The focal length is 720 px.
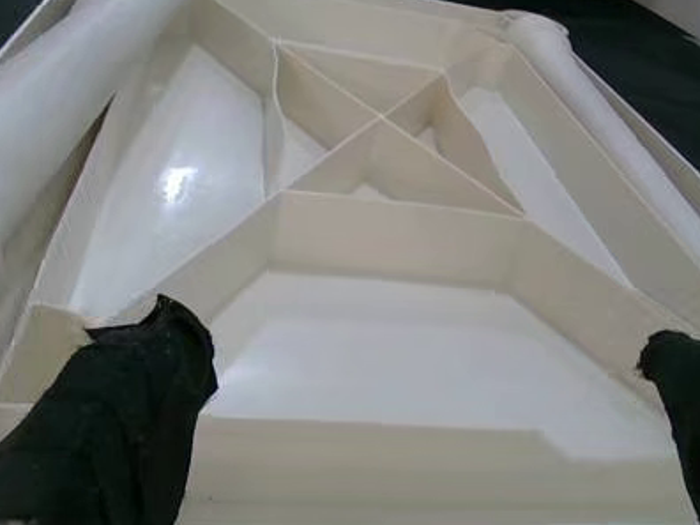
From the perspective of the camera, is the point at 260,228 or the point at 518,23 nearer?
the point at 260,228

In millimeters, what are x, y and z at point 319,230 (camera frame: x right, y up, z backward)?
(-10, 11, -241)

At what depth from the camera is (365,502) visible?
166 millimetres

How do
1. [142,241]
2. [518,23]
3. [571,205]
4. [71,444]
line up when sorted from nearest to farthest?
[71,444]
[142,241]
[571,205]
[518,23]

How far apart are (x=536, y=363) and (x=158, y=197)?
142 millimetres

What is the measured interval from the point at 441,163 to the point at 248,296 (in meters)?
0.105

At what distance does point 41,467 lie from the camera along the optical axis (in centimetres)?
6.4

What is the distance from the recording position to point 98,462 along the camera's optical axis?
68 millimetres

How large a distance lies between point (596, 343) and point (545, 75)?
0.741 ft

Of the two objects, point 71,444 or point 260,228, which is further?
point 260,228

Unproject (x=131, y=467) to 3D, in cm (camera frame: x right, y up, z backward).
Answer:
(-2.2, -2.1, -7.4)

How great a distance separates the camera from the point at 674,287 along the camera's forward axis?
246 mm

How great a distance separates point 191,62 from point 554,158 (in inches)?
7.44

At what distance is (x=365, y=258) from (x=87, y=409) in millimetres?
182

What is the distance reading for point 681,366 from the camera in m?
0.094

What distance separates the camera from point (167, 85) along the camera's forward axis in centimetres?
33.6

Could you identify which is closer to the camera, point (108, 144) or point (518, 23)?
point (108, 144)

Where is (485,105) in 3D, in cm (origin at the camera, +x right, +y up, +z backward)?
(8.0, 9.2, -41.7)

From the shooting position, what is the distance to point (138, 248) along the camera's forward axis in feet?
0.722

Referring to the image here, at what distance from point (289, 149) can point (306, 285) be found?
74mm

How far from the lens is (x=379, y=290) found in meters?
0.250

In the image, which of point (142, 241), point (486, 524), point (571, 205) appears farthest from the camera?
point (571, 205)

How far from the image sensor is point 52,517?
0.062 metres
